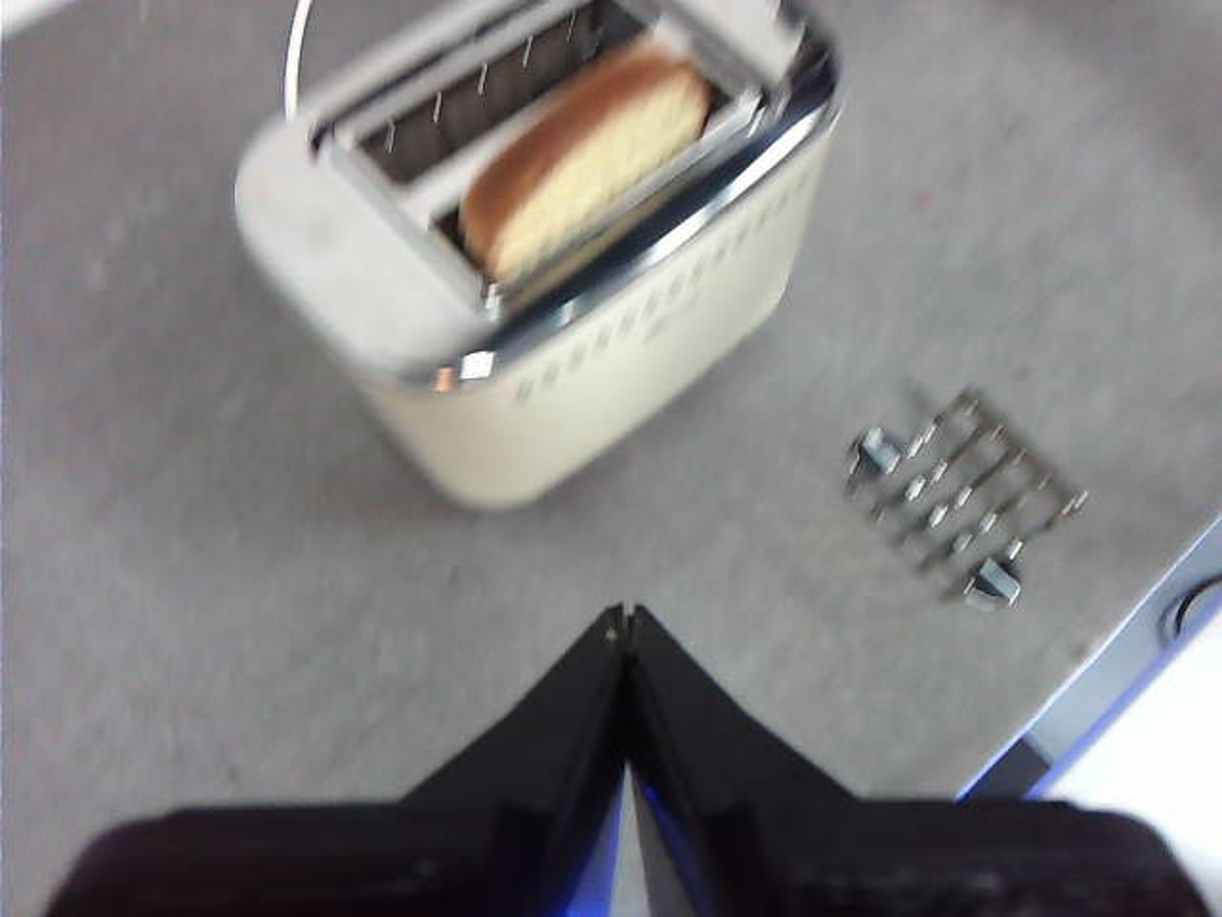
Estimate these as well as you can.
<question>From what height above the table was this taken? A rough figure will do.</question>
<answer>The camera is at 47 centimetres.</answer>
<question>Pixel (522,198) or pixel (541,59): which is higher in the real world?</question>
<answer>Pixel (522,198) is higher.</answer>
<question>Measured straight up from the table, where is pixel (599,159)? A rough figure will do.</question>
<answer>Its height is 19 centimetres.</answer>
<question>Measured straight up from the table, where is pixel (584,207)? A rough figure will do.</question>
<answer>Its height is 18 centimetres.</answer>
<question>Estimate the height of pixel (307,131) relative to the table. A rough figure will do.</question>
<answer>Its height is 18 centimetres.</answer>
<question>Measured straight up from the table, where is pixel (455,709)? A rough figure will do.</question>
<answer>It's 0 centimetres up.</answer>
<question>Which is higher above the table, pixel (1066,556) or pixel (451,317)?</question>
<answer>It's pixel (451,317).</answer>
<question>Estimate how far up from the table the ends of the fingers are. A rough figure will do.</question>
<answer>The tips are 34 centimetres up.</answer>
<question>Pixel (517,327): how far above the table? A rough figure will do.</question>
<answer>It's 18 centimetres up.</answer>
